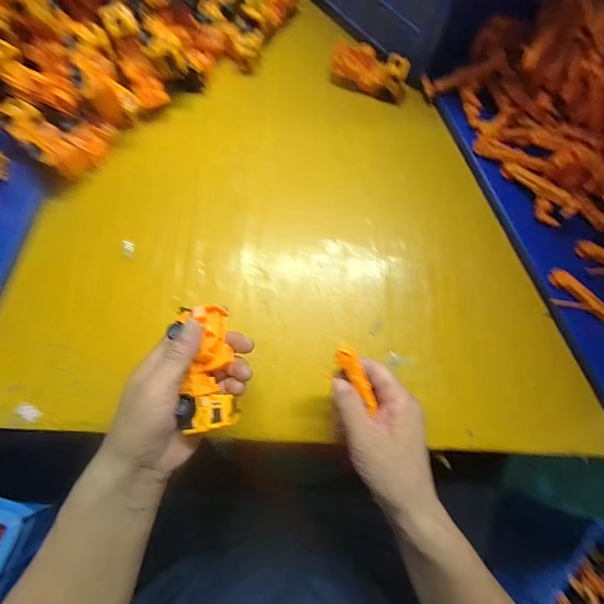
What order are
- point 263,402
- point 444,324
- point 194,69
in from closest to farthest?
point 263,402 → point 444,324 → point 194,69

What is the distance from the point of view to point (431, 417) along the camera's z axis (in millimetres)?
374

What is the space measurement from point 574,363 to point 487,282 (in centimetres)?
13.1

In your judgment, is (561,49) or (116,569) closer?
(116,569)

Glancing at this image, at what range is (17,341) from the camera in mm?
365

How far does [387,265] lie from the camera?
16.21 inches

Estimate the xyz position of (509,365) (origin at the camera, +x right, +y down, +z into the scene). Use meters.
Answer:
(0.239, 0.073, 0.389)

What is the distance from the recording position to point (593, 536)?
0.754 metres

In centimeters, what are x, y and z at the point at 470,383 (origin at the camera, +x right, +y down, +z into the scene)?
(19.2, 9.3, 38.4)

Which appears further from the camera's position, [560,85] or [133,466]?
[560,85]

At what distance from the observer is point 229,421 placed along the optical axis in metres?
0.270

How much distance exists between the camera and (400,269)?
0.409 m

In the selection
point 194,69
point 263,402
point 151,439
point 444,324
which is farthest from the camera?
point 194,69

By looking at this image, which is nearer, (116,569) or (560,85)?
(116,569)

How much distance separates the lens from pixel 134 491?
0.860 feet

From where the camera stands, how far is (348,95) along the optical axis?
483 millimetres

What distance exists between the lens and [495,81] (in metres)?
0.481

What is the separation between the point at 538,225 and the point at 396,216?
0.182m

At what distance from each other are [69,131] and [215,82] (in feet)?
0.668

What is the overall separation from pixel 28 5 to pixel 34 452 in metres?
0.611

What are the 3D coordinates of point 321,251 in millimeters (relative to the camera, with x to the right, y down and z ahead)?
(25, -62, 417)

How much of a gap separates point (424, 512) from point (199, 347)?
0.218 metres

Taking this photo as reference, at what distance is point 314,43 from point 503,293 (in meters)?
0.448
